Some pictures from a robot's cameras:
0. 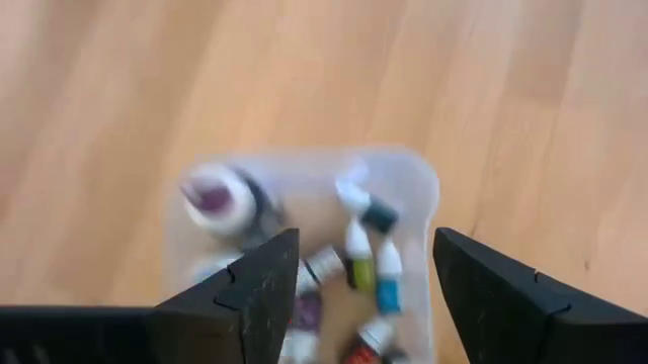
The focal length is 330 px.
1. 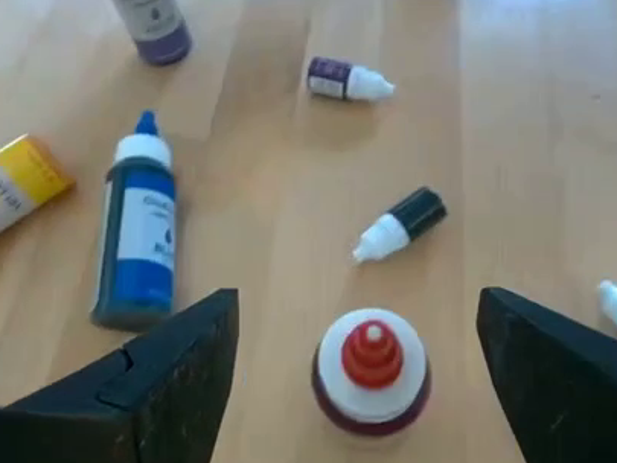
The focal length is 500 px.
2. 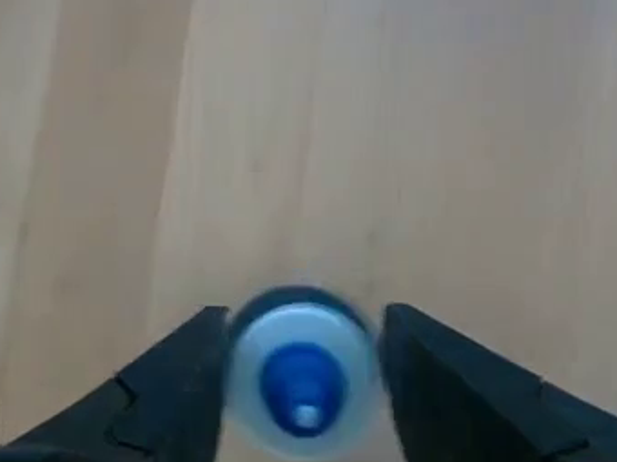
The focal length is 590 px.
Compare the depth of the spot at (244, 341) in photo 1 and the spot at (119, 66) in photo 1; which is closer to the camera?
spot at (244, 341) in photo 1
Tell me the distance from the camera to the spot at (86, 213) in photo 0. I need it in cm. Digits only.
23.7
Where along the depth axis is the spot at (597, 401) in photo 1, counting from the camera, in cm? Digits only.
6.9
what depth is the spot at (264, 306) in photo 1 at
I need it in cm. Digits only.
23.6
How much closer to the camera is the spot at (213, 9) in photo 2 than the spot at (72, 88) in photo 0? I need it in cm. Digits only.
4.2
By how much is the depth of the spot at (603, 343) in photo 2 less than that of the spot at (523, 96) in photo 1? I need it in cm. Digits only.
7.8
